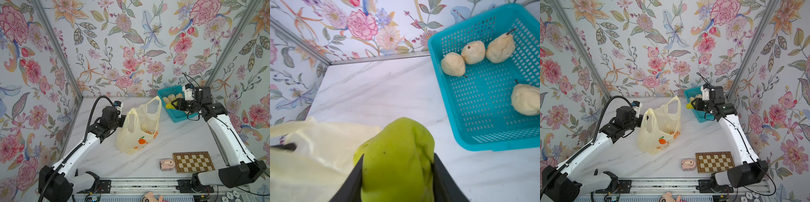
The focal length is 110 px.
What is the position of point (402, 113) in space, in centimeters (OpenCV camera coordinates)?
(-1.2, 4.7, 44.8)

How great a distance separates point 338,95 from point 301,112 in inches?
12.24

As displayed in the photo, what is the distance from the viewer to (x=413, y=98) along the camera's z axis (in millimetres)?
454

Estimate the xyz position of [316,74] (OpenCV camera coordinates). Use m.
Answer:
(-0.611, -0.168, 0.733)

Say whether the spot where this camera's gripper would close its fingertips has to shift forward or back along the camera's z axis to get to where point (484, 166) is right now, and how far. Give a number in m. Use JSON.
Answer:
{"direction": "forward", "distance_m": 0.227}

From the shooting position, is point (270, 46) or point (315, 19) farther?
point (270, 46)

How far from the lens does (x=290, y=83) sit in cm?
61.2

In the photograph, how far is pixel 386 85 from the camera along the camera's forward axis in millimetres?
521

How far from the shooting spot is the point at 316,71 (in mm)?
734

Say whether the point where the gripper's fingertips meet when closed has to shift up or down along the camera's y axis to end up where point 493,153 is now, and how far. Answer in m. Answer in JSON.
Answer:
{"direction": "down", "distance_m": 0.085}

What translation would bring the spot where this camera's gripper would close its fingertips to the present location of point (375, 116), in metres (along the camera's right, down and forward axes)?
(-0.123, 0.014, 0.388)

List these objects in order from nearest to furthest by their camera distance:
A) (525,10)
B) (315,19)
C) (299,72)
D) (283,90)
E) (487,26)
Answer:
1. (525,10)
2. (487,26)
3. (315,19)
4. (283,90)
5. (299,72)

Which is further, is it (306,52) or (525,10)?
(306,52)

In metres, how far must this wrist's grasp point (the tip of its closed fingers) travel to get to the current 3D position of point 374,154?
0.03

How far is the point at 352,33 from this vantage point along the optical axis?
521 millimetres

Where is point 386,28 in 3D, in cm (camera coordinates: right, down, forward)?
(-7.8, -28.7, 46.7)

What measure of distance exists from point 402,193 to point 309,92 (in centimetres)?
90.5

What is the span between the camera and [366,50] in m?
0.60

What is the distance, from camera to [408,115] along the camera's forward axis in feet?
1.44

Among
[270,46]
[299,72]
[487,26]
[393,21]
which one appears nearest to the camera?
[487,26]

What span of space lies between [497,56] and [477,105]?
5.97 inches

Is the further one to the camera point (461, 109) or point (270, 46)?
point (270, 46)

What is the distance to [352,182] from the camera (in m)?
0.07

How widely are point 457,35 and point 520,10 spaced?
0.15 m

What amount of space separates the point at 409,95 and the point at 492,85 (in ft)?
0.90

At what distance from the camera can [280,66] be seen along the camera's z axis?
0.57 meters

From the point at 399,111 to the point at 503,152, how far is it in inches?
12.91
